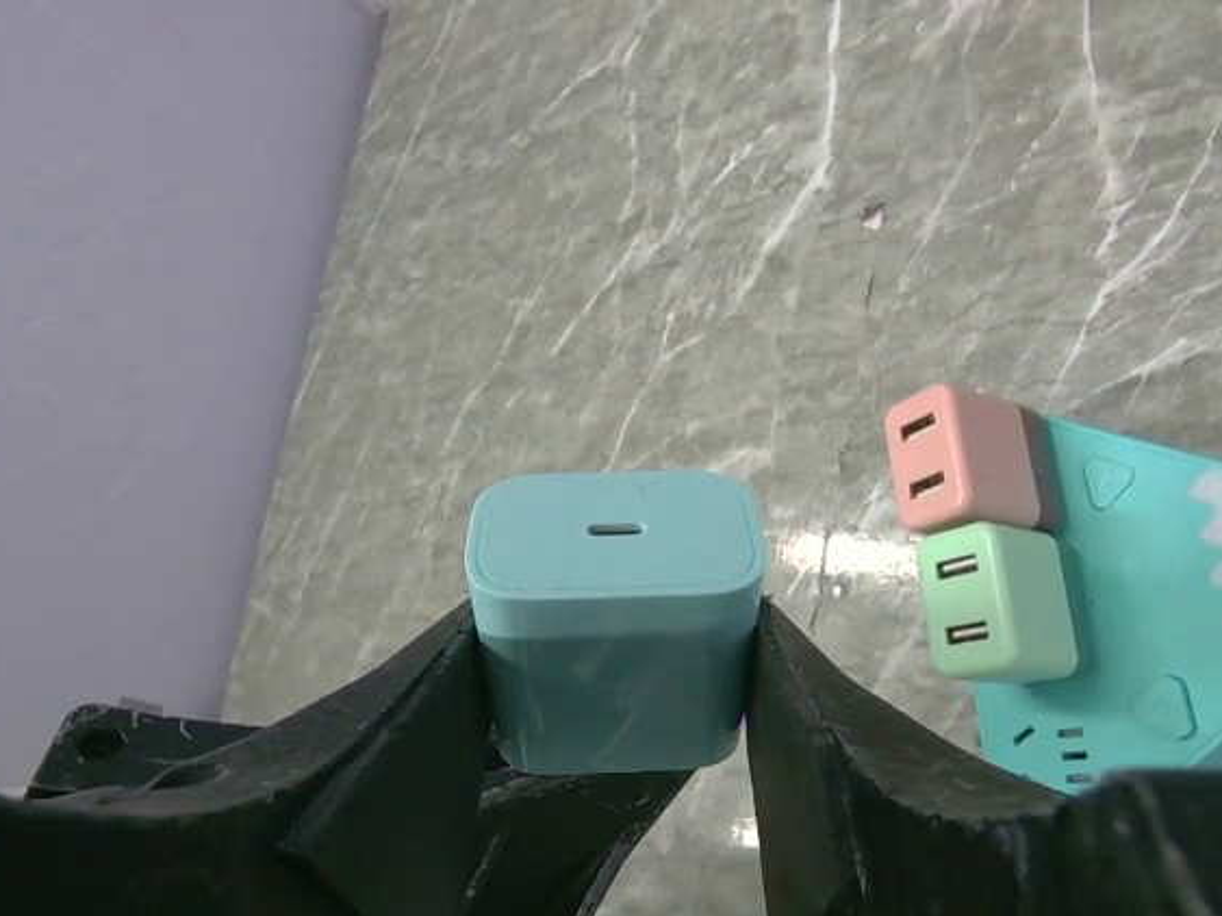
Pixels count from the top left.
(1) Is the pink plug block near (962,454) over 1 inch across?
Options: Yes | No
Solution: Yes
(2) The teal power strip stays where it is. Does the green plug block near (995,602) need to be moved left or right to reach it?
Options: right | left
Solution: right
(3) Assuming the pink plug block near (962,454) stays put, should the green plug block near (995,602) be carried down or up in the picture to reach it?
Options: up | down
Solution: up
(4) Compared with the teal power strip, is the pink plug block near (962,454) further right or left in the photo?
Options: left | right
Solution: left
